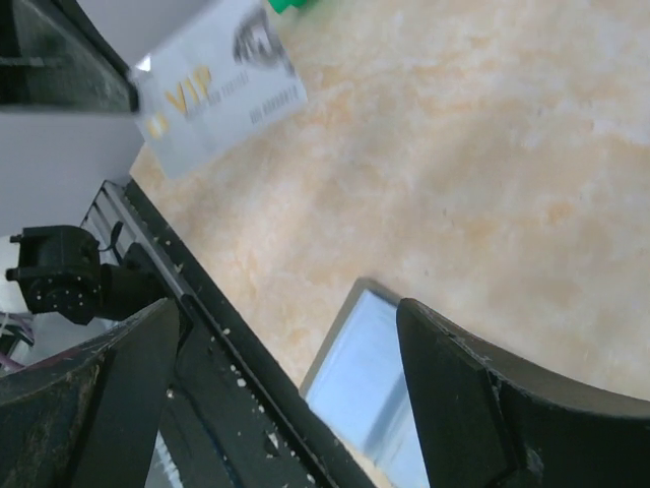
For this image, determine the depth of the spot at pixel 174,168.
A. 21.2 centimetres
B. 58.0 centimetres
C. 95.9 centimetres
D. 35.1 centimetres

A.

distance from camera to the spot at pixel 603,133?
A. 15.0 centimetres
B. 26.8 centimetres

B.

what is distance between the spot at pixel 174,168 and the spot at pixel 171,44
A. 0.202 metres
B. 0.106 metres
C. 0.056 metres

C.

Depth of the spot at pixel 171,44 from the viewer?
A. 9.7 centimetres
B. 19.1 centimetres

B.

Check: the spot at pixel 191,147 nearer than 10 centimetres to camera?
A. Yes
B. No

B.

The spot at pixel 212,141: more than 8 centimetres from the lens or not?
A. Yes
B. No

A.

